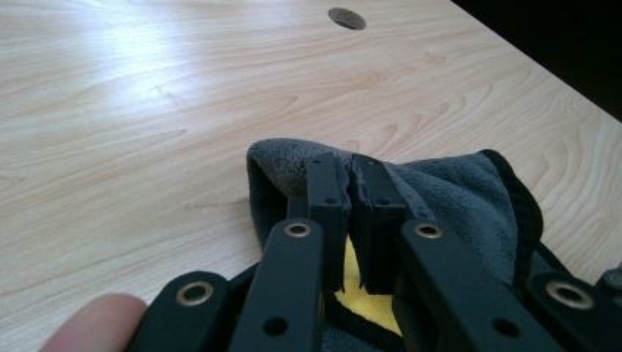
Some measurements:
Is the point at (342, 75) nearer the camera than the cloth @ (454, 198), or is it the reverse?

cloth @ (454, 198)

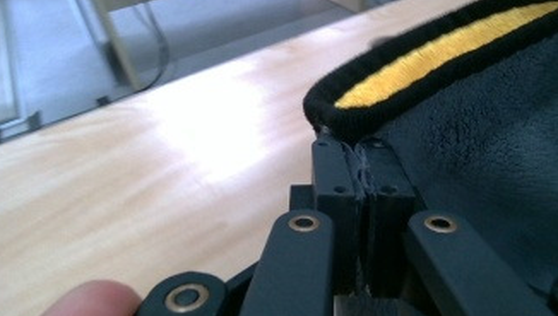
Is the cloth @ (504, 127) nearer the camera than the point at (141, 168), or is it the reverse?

cloth @ (504, 127)

